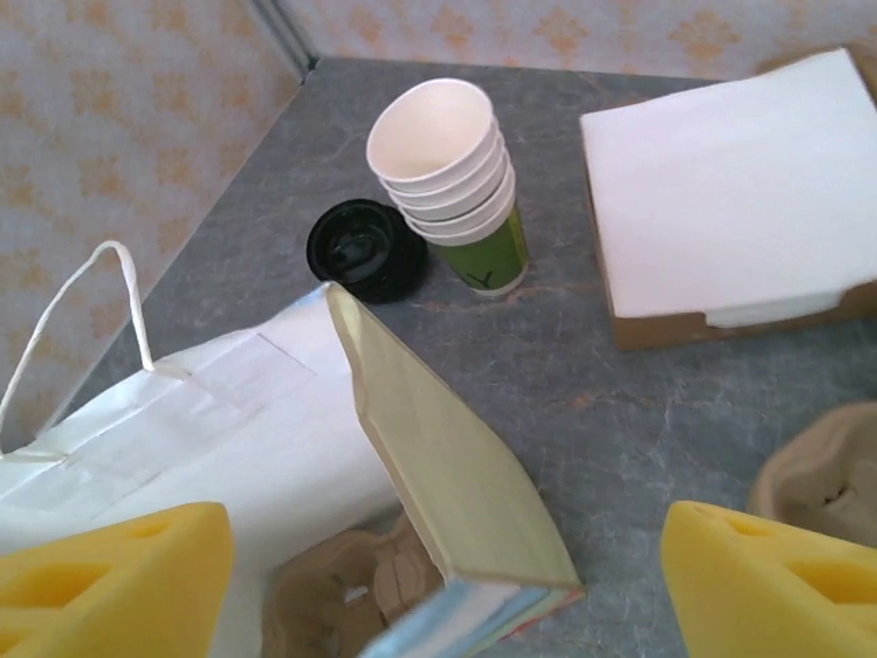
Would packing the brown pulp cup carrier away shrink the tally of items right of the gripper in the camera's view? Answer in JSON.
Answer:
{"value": "no"}
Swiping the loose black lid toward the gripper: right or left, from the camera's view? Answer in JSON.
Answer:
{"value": "right"}
